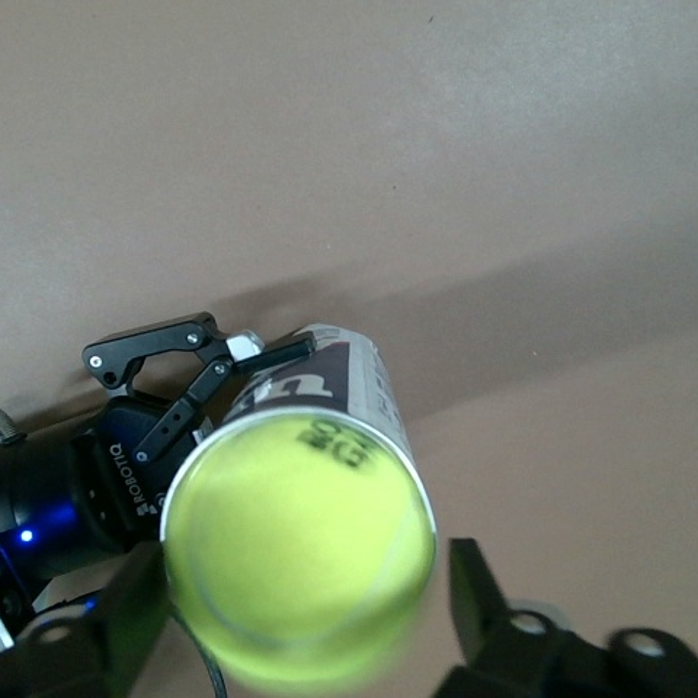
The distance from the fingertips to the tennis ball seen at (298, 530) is 2.8 centimetres.
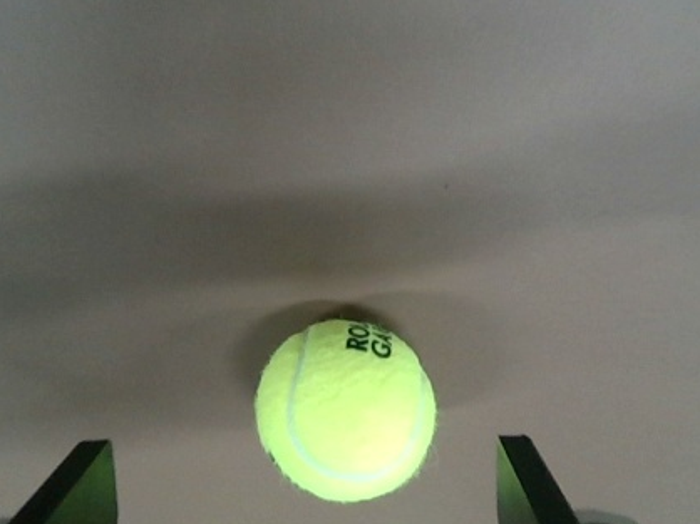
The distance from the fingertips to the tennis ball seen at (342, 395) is 6.5 centimetres.
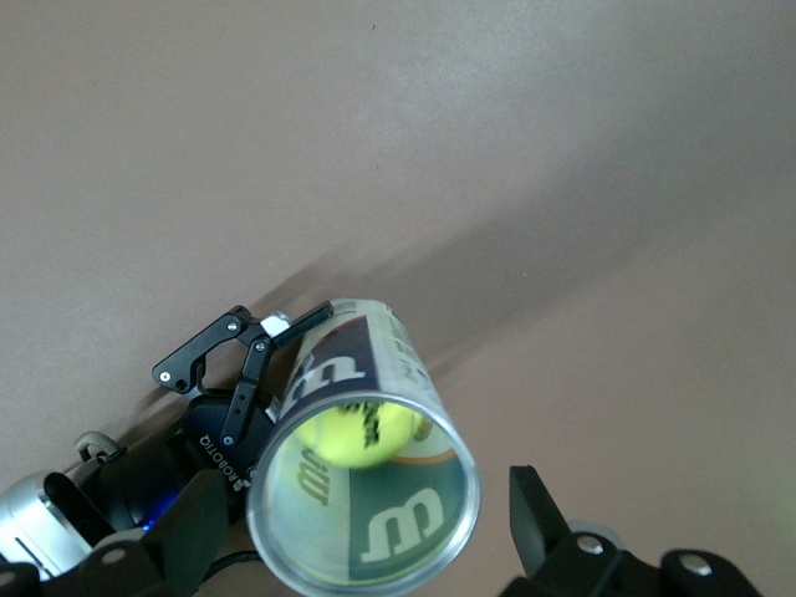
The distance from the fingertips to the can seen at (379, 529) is 4.5 centimetres.
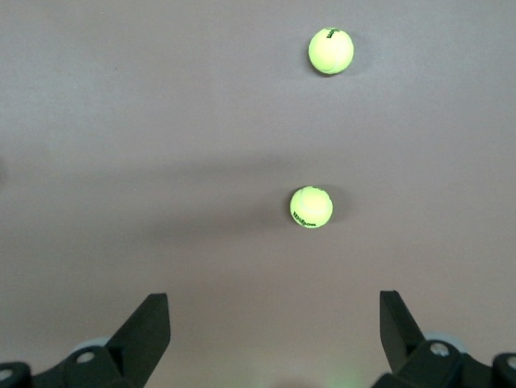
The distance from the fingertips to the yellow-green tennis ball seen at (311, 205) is 40.0 centimetres.
